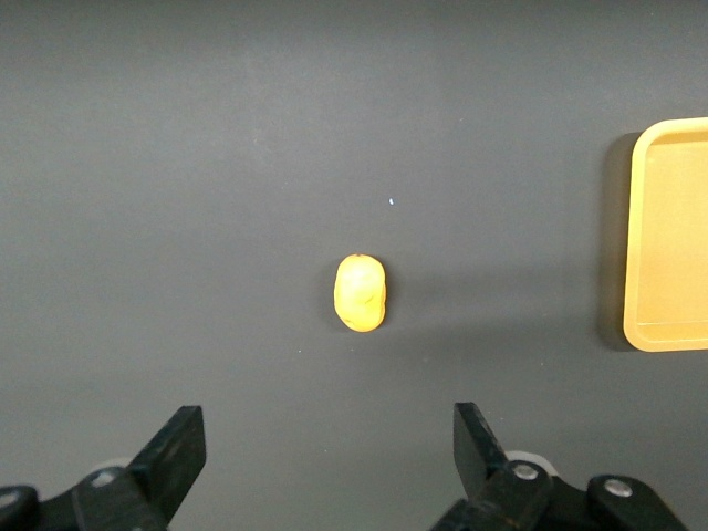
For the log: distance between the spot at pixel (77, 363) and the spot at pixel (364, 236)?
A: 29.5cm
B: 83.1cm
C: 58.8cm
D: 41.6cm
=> D
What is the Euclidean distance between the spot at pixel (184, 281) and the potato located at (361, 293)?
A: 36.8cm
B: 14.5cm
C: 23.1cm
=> C
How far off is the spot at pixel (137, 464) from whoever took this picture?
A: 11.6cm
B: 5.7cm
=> A
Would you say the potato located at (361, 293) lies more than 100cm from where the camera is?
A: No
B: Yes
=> A
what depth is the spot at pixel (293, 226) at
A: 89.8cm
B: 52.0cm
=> B
